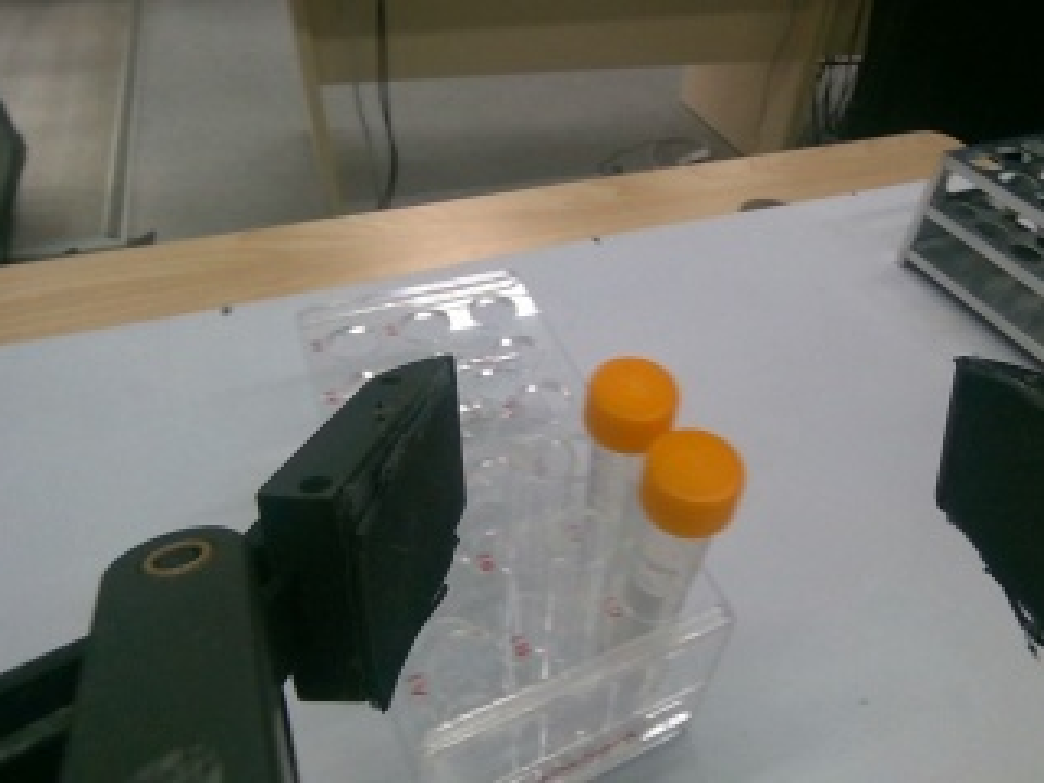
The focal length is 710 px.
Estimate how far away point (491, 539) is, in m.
0.187
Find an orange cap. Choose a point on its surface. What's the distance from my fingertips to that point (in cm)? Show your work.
Where the fingertips would meet: pixel (692, 404), depth ≈ 11.2 cm
Orange cap: pixel (693, 468), depth ≈ 14.3 cm
Ahead = object depth − fingertip depth = 14.3 − 11.2 = 3.1 cm
Right of the fingertips ≈ 0.3 cm
Down from the fingertips ≈ 1.3 cm
Total distance = √(ahead² + right² + down²) = √(3.1² + 0.3² + 1.3²) = 3.4 cm
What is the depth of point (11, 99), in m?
1.864
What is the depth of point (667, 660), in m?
0.173
